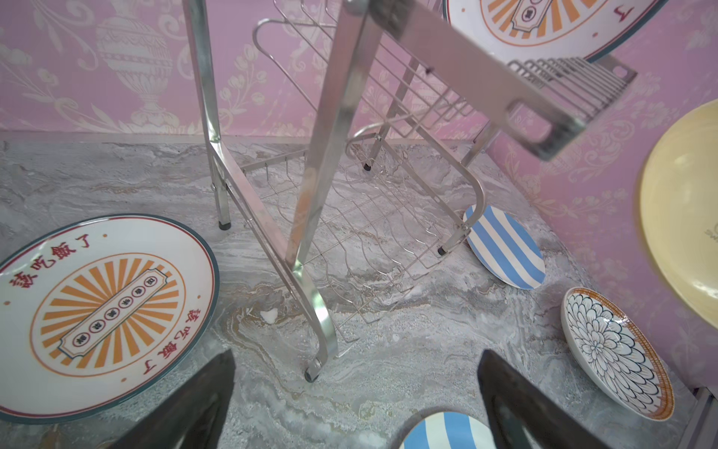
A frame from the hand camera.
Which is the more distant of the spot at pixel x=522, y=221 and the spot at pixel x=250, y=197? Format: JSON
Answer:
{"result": "spot at pixel x=522, y=221"}
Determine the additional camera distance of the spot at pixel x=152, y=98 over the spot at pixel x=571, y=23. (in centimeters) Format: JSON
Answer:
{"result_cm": 16.7}
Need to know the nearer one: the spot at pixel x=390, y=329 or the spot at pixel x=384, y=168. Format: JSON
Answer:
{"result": "spot at pixel x=390, y=329"}
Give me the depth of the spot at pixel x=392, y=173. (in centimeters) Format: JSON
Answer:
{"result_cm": 58.1}
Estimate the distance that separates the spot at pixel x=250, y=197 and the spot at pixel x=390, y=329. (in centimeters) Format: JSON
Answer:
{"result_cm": 26.0}
